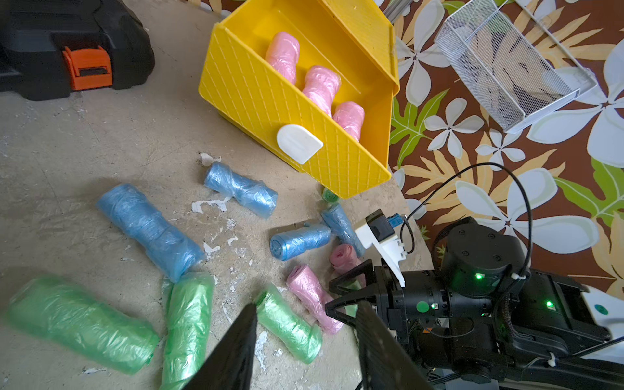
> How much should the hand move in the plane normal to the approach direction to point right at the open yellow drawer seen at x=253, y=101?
To center the open yellow drawer seen at x=253, y=101 on the tool axis, the gripper moves 47mm to the left and 68mm up.
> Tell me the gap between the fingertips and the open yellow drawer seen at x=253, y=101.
The fingertips are 158mm from the open yellow drawer seen at x=253, y=101.
